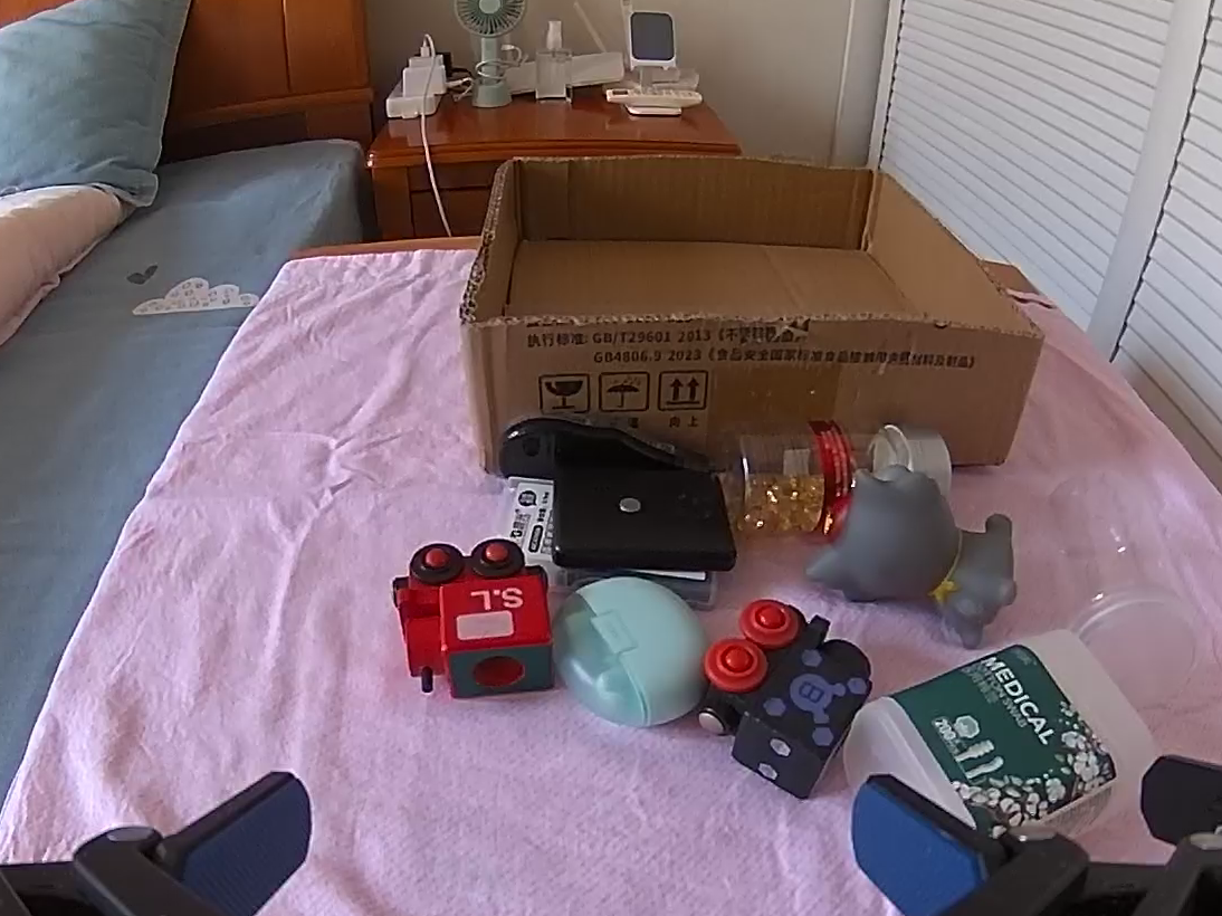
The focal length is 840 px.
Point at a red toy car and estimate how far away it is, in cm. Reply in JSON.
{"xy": [470, 612], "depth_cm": 27.1}
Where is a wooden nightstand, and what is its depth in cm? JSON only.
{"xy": [470, 139], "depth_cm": 94.7}
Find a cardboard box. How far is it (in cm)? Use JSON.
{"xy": [700, 330], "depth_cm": 31.2}
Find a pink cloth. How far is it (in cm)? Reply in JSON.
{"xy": [514, 855], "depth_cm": 23.9}
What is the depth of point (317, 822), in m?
0.246
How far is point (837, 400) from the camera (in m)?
0.336
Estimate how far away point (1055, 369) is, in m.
0.446
